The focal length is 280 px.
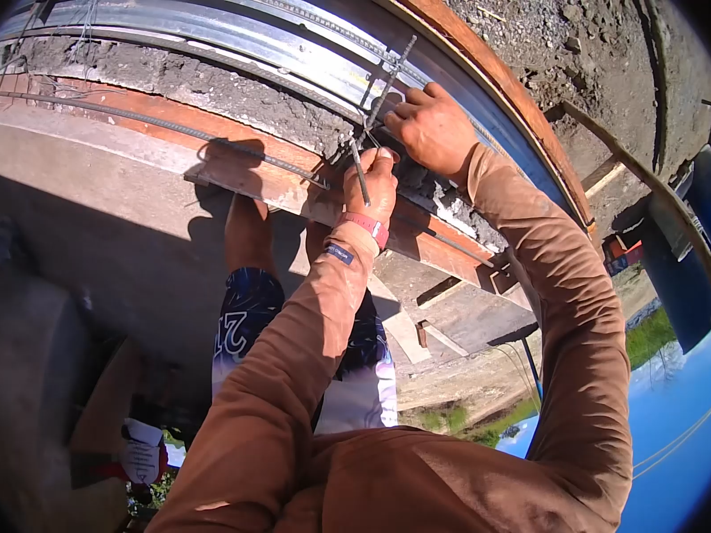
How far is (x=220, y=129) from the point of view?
0.357m

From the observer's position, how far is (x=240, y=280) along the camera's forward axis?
0.452 meters

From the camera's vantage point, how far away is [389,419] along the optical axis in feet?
1.528

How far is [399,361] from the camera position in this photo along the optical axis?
2.426 metres

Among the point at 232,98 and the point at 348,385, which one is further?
the point at 348,385

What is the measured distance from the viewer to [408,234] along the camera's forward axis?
0.567 metres

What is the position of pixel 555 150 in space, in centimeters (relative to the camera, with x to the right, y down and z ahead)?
(36.1, -20.6, 36.3)

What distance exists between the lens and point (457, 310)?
1.819m

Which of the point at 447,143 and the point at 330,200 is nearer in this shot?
the point at 447,143

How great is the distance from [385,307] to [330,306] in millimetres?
1347

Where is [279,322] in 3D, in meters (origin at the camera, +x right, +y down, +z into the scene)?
(-0.084, 0.063, 0.292)

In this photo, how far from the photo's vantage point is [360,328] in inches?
21.47

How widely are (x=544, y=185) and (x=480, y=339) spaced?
2068 millimetres

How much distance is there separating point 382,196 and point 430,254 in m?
0.311

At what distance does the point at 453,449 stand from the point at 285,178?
1.501 ft

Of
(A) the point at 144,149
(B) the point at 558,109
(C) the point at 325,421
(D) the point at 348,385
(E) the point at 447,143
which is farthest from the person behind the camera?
(B) the point at 558,109

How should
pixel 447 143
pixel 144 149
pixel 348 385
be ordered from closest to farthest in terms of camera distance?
1. pixel 447 143
2. pixel 144 149
3. pixel 348 385

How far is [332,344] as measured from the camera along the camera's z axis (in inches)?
11.87

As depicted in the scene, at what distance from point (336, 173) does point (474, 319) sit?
1873mm

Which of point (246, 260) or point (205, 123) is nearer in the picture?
point (205, 123)

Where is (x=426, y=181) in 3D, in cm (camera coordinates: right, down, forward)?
(12.7, -15.2, 46.2)

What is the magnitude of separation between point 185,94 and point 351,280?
365 mm

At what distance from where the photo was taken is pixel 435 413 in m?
7.039
